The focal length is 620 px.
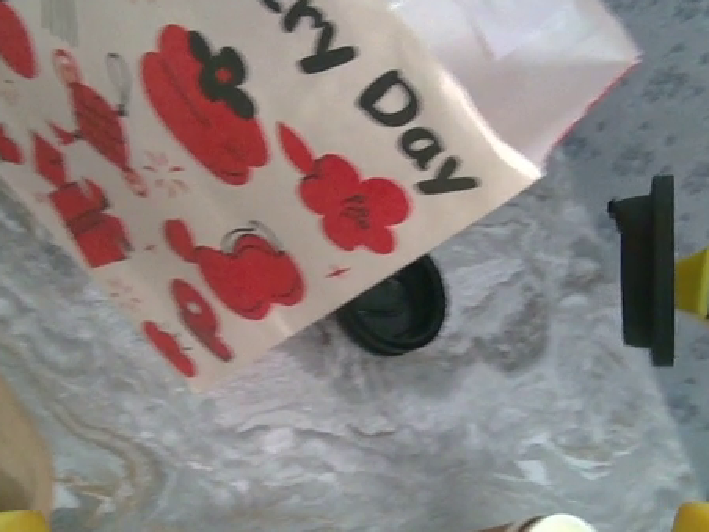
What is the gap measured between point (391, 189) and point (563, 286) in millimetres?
467

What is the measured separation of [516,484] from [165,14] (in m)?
0.424

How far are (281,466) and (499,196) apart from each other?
10.24 inches

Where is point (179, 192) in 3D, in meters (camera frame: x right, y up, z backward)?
(-0.072, 0.030, -0.255)

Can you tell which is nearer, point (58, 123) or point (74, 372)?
point (58, 123)

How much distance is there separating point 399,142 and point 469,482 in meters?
0.346

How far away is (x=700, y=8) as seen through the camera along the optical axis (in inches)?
26.36

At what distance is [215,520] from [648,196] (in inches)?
11.09

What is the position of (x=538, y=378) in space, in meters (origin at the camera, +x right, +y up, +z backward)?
(0.164, -0.101, -0.544)

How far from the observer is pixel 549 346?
0.570 metres

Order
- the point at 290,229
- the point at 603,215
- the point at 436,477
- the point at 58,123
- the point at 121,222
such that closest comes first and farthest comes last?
the point at 290,229, the point at 58,123, the point at 121,222, the point at 436,477, the point at 603,215

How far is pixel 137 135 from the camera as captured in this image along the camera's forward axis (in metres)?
0.248

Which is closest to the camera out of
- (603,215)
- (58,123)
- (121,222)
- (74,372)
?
(58,123)

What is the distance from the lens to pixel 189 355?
13.43 inches

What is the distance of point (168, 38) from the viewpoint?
0.677ft

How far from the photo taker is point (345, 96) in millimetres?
182

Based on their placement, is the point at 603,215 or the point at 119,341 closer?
the point at 119,341

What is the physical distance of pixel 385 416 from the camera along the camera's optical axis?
0.437 m

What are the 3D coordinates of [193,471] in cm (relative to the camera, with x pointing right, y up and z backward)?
(-9.3, -11.9, -34.6)

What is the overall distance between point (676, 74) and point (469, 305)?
388mm

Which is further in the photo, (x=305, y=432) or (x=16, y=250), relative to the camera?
(x=305, y=432)

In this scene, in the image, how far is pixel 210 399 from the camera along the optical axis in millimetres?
369

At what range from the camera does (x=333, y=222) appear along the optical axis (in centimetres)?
21.9
